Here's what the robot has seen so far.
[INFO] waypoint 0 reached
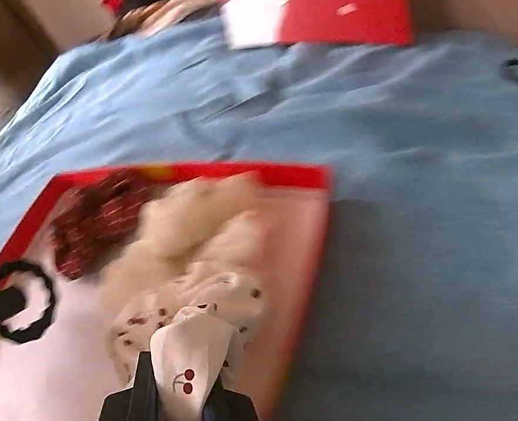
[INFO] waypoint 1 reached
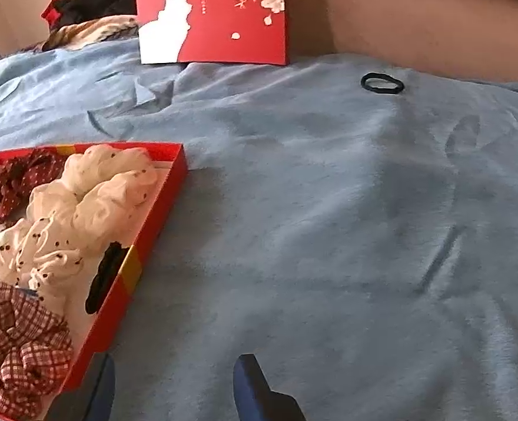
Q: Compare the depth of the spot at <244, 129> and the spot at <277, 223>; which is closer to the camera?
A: the spot at <277, 223>
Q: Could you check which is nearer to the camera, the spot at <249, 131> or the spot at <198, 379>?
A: the spot at <198, 379>
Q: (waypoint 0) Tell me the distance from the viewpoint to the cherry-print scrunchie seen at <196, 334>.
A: about 0.108 meters
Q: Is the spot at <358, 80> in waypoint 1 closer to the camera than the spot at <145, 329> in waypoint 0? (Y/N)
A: N
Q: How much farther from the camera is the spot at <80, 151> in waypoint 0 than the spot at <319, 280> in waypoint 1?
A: 0.147 meters
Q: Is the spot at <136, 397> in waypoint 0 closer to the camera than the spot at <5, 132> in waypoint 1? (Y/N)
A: Y
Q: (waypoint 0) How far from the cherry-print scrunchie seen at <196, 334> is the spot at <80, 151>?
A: about 0.360 meters
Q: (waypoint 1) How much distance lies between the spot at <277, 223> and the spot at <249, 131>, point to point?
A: about 0.130 meters
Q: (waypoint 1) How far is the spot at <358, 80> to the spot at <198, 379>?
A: about 0.414 meters
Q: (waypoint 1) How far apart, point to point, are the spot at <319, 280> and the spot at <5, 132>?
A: about 0.498 meters
